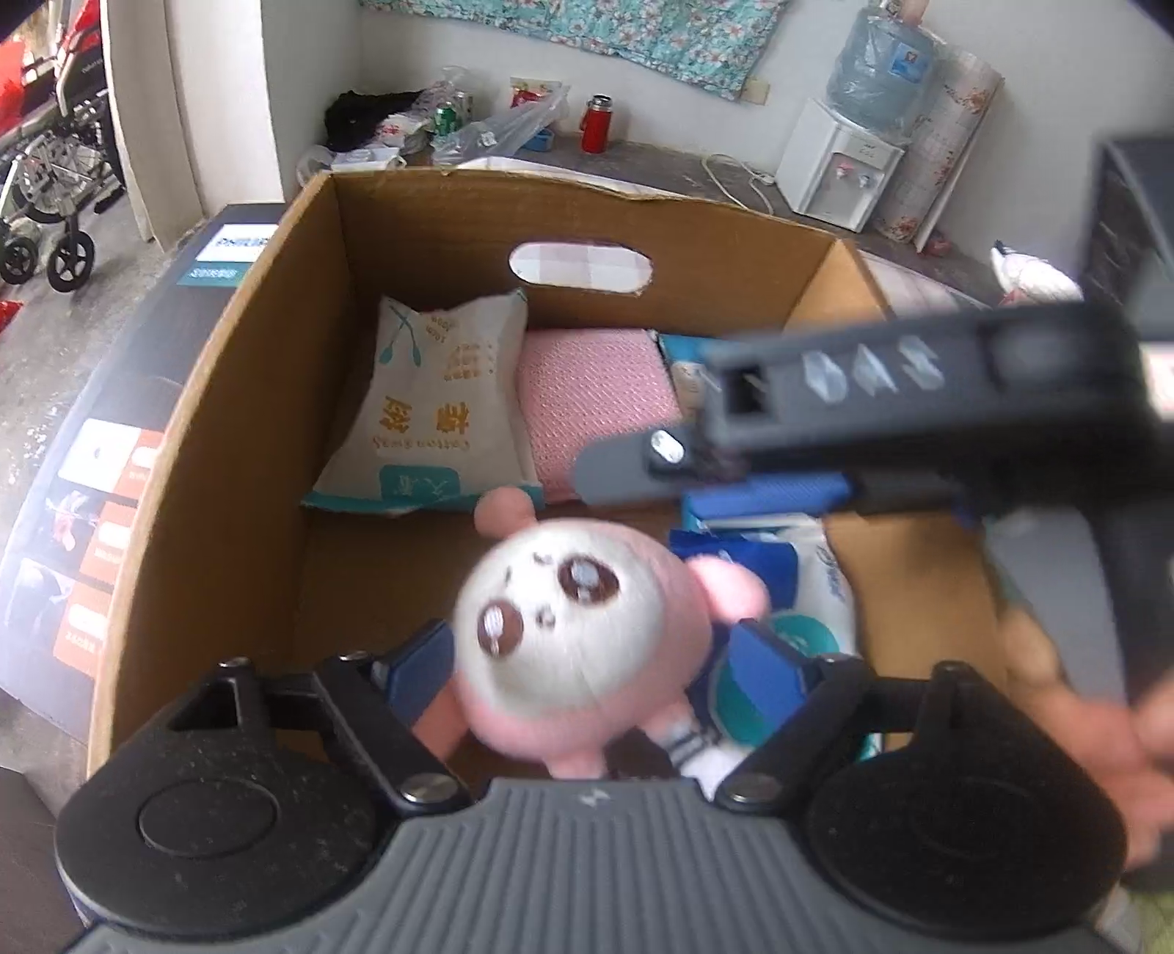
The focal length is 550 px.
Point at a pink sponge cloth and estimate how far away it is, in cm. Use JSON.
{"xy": [585, 385], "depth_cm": 27.2}
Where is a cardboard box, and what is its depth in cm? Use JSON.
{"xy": [226, 568], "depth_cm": 16.3}
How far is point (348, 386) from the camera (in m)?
0.288
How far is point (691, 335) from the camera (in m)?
0.325
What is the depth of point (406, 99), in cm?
122.6
